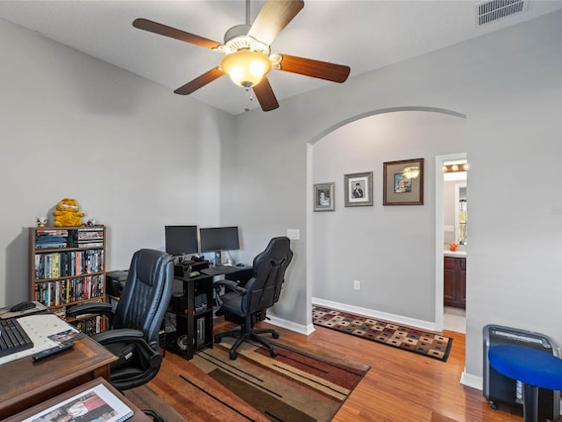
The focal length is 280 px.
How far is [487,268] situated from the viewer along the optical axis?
2335 millimetres

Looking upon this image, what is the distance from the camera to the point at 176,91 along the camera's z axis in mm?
2242

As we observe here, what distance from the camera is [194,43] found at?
1766 millimetres

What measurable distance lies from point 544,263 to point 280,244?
205 centimetres

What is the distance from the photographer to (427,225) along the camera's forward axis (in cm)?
351

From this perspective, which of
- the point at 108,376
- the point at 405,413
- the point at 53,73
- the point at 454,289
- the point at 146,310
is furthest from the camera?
the point at 454,289

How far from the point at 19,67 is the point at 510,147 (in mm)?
4041

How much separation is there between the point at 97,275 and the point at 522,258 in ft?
11.7

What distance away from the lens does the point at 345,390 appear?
7.34ft

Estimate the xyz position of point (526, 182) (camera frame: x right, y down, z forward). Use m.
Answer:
(1.87, -0.21, 2.20)

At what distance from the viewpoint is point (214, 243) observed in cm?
354

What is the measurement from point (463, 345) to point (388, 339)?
76cm

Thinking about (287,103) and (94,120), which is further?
(287,103)

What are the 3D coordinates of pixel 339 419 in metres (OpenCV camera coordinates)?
(0.40, 1.43, 1.92)

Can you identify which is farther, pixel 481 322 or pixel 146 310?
pixel 481 322

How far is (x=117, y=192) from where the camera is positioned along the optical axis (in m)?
2.86

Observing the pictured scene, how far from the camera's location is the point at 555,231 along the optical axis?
2100mm

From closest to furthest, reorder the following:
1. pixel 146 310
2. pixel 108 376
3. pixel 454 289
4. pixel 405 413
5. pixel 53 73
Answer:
pixel 108 376
pixel 146 310
pixel 405 413
pixel 53 73
pixel 454 289

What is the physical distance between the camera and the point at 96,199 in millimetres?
2692

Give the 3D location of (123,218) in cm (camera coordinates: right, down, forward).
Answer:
(-169, 8, 290)

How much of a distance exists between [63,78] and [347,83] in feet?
9.23

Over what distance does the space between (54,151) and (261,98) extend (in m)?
1.92
